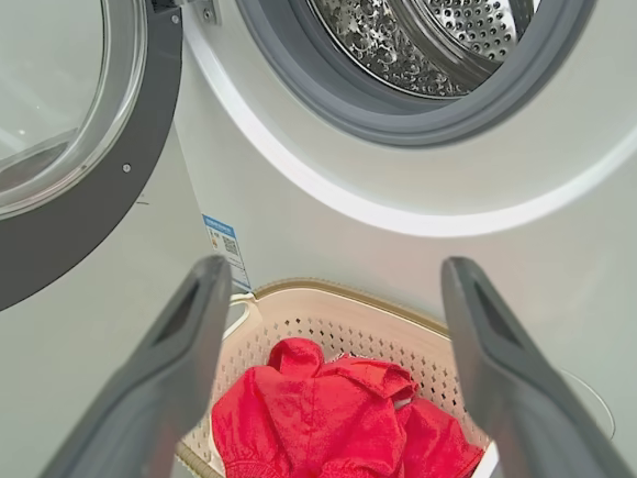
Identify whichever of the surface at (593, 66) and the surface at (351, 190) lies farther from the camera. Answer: I'd go with the surface at (351, 190).
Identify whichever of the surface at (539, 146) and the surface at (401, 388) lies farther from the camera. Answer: I'd go with the surface at (401, 388).
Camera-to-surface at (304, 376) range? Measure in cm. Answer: Looks like 51.0cm.
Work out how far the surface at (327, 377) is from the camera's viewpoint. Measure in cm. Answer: 47.3cm or so.
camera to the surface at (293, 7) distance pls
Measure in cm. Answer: Estimated at 49.3cm.
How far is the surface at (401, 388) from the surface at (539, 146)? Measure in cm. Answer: roughly 23.9cm
